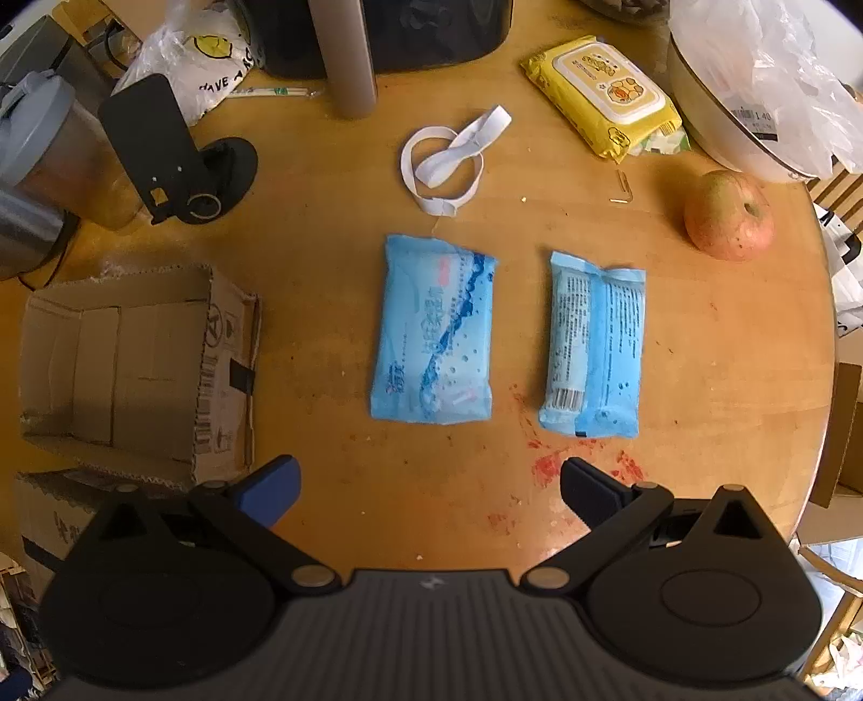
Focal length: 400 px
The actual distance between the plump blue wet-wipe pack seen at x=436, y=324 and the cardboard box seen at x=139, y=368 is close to 9.8 inches.
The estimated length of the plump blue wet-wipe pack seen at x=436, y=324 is 4.8 inches.
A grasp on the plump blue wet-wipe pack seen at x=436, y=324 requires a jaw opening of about 2.8 inches.
